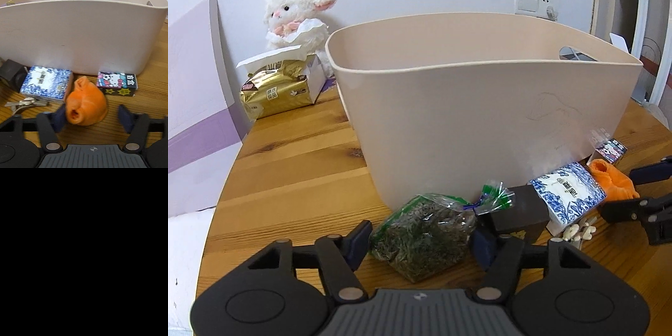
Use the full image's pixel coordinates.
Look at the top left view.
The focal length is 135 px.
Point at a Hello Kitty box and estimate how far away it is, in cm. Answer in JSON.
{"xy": [116, 83], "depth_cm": 16.3}
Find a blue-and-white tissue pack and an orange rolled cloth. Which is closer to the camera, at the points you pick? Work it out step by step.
Blue-and-white tissue pack: at (45, 81), depth ≈ 16.4 cm
Orange rolled cloth: at (86, 102), depth ≈ 13.5 cm
Comparison: 13.5 < 16.4
Closer to the camera: orange rolled cloth
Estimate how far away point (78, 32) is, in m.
0.127
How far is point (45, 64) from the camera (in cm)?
17.9
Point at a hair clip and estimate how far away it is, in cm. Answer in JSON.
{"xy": [26, 103], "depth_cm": 15.0}
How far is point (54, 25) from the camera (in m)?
0.122
